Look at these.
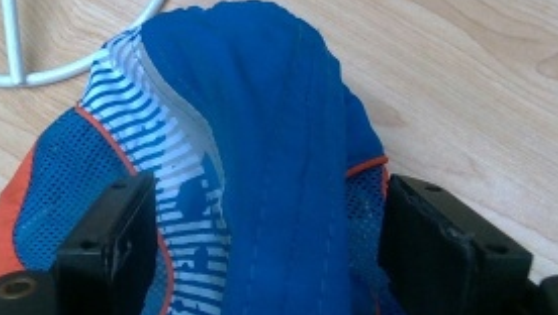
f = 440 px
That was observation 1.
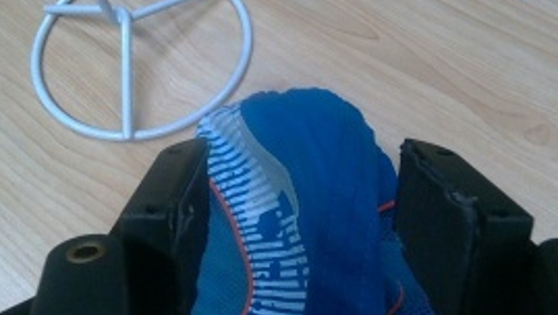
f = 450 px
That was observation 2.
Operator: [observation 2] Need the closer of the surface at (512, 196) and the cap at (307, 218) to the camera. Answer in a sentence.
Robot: From the camera's viewpoint, the closer of the surface at (512, 196) and the cap at (307, 218) is the cap at (307, 218).
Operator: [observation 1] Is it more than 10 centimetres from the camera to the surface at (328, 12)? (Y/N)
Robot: Y
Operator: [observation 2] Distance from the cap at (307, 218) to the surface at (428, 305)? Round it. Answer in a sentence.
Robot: The straight-line distance between the surface at (428, 305) and the cap at (307, 218) is 6 centimetres.
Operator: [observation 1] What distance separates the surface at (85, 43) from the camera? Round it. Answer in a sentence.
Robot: The camera sees the surface at (85, 43) at a depth of 19 centimetres.
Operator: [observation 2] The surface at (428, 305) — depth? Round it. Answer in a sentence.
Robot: The depth of the surface at (428, 305) is 17 centimetres.
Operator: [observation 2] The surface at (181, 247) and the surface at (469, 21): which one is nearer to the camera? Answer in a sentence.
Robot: Of the surface at (469, 21) and the surface at (181, 247), the one nearer the lens is the surface at (181, 247).
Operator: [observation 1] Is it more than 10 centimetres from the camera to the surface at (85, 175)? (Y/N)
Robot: Y
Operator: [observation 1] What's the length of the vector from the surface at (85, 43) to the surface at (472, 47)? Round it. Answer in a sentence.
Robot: The surface at (472, 47) lies at a distance from the surface at (85, 43) of about 17 centimetres.
